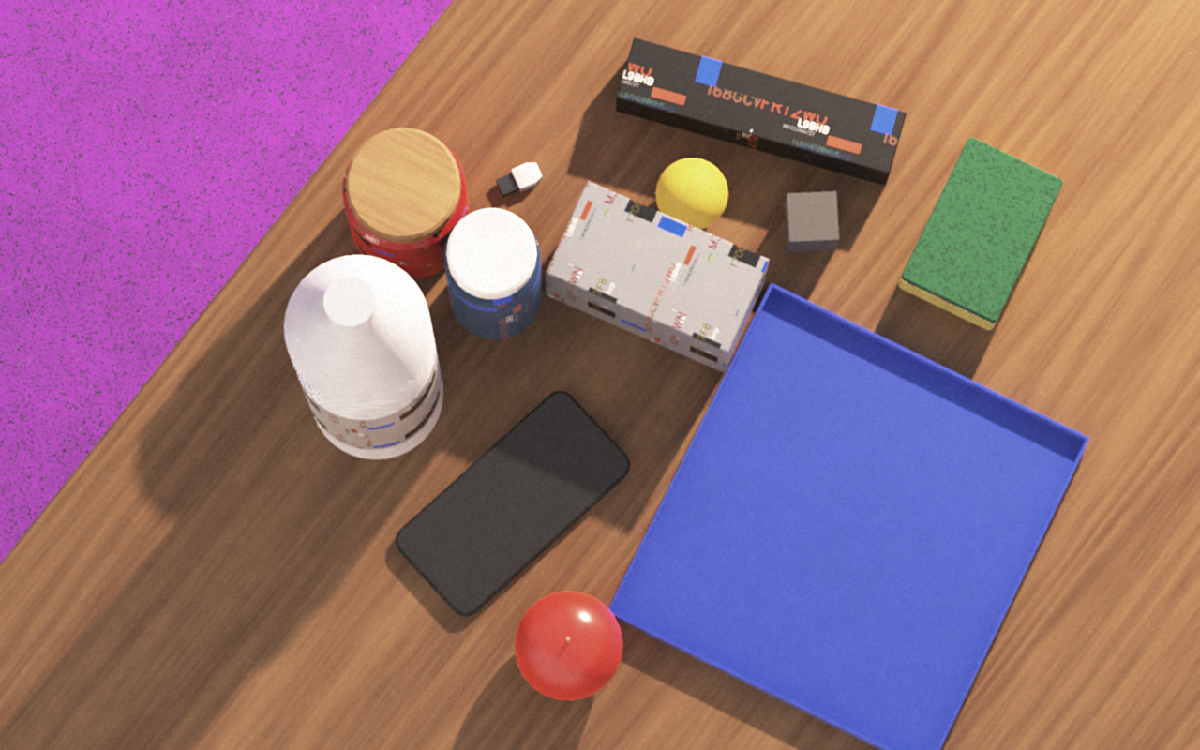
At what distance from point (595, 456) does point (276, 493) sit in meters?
0.211

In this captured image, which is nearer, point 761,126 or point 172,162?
point 761,126

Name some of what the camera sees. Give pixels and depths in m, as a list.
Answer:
- block [811, 221]: 2.614 m
- jar [493, 274]: 2.494 m

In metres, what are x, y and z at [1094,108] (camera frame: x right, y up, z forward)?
(0.331, 0.178, 2.662)

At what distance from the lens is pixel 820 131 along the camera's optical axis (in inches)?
103.12

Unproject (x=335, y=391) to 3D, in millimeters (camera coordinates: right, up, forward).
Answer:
(-159, -10, 2386)

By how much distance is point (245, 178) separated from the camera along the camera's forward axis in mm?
3338

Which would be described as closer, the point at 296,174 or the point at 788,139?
the point at 788,139

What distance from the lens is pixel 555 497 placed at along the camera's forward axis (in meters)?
2.605

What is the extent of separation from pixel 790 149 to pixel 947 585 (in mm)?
305

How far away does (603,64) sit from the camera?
8.746 feet

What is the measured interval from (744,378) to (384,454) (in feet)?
0.796

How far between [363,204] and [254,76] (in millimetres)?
849

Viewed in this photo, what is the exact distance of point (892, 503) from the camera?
2.610m

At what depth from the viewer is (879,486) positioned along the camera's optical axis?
261.2cm

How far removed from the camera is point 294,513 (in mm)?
2611

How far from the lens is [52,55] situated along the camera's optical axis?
335.6cm
